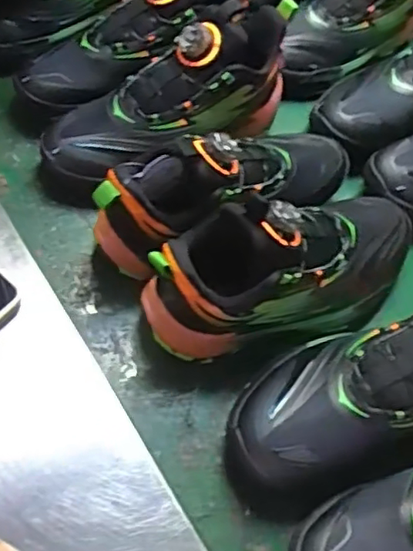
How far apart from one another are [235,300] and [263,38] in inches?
10.19

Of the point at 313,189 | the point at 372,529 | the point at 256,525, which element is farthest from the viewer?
the point at 313,189

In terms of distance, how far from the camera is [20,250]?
1.665ft

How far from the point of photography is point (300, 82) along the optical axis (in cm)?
65.2

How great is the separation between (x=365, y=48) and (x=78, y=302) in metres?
0.41

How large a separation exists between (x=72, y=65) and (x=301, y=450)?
398 mm

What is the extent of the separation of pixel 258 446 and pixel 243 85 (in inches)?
12.51

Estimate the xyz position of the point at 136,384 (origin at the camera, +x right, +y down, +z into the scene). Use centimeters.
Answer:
(-5.9, 9.0, 49.7)

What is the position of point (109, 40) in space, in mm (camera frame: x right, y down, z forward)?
(-93, -223, 567)

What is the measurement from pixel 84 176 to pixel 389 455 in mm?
341

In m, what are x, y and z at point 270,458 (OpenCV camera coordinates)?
(0.043, 0.129, 0.435)

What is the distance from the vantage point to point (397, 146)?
0.60 metres

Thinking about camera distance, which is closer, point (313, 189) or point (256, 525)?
point (256, 525)

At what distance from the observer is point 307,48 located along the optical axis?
0.65 m

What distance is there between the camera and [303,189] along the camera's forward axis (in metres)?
0.56

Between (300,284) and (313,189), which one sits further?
(313,189)

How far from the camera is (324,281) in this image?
0.49 m

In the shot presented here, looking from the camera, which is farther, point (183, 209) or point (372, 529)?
point (183, 209)

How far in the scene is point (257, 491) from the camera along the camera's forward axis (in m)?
0.46

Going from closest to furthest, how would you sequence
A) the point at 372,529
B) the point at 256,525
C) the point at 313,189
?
the point at 372,529 → the point at 256,525 → the point at 313,189

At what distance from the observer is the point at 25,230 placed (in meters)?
0.54

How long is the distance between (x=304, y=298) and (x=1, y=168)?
323mm

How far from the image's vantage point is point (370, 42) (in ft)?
2.19
